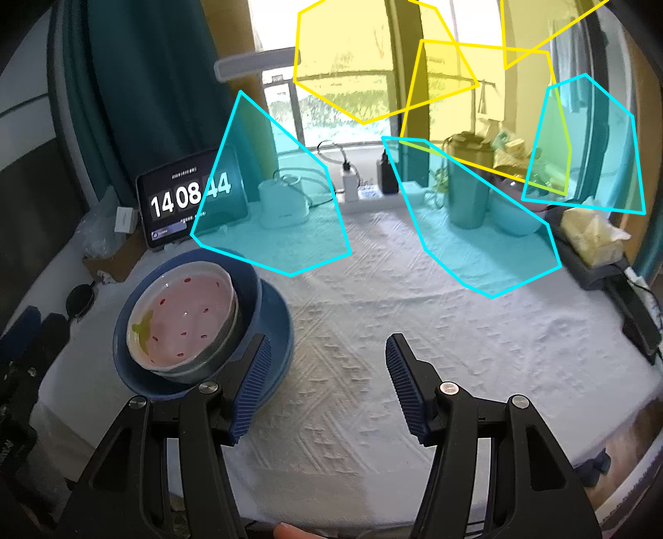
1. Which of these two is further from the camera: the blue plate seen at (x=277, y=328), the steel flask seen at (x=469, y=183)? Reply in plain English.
It would be the steel flask.
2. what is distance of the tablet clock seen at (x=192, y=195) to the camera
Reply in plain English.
18.6 in from the camera.
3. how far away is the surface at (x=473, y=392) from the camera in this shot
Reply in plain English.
Depth: 7.9 in.
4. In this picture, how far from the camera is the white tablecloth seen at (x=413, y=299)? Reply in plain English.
About 12.2 in.
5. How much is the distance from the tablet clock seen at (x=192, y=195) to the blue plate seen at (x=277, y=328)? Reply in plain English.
It comes to 15.0 in.
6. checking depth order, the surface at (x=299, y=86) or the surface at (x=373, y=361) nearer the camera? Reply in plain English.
The surface at (x=373, y=361) sits closer.
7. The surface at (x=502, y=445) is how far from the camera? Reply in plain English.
Looks like 2.1 in.
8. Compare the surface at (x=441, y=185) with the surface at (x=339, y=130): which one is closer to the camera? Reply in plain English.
The closer one is the surface at (x=441, y=185).
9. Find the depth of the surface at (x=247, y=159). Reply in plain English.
Roughly 19.5 in.
